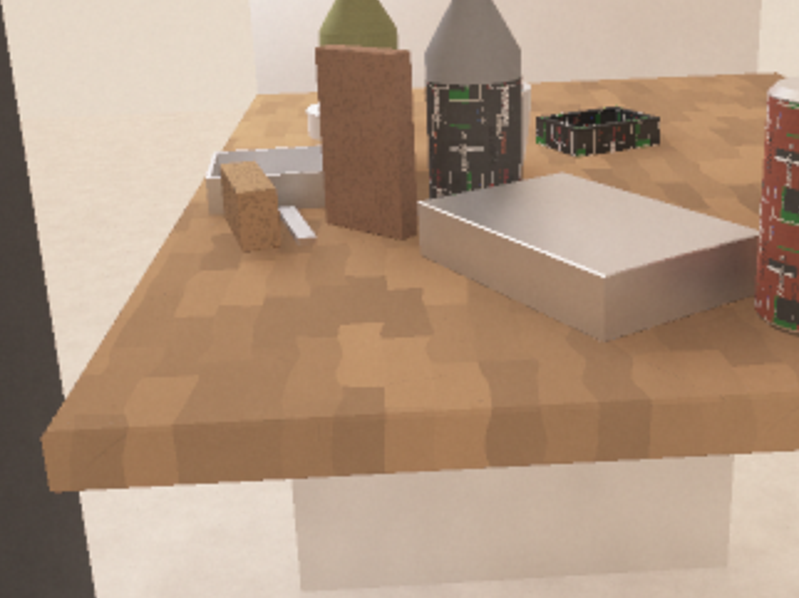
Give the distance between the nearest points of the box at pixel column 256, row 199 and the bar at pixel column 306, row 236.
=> 1.1 cm
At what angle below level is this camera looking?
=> 21 degrees
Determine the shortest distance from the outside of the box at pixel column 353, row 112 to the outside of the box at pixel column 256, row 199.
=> 3.9 cm
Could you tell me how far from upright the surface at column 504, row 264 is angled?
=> 0 degrees
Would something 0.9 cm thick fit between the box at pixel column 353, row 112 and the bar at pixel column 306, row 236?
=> Yes
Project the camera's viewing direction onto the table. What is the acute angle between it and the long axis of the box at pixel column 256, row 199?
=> 15 degrees
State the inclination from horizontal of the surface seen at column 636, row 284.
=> 89 degrees
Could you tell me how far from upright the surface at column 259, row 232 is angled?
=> 0 degrees
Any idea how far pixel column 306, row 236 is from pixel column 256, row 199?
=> 4.1 cm
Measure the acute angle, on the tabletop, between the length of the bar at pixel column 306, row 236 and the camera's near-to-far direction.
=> 15 degrees
